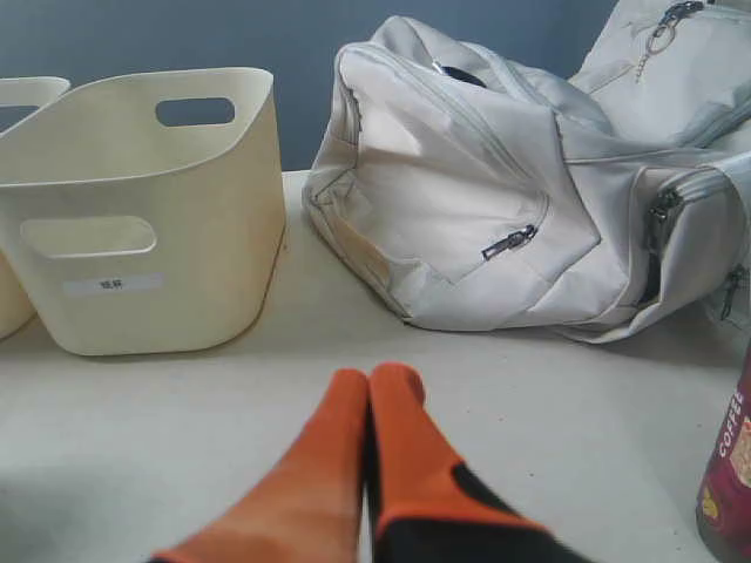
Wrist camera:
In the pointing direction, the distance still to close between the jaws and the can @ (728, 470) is 9.4 centimeters.
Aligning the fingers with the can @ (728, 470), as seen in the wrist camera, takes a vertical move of 9.7 centimeters down.
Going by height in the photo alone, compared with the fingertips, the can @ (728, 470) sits lower.
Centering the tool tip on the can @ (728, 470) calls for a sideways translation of 14.9 centimeters to the right.
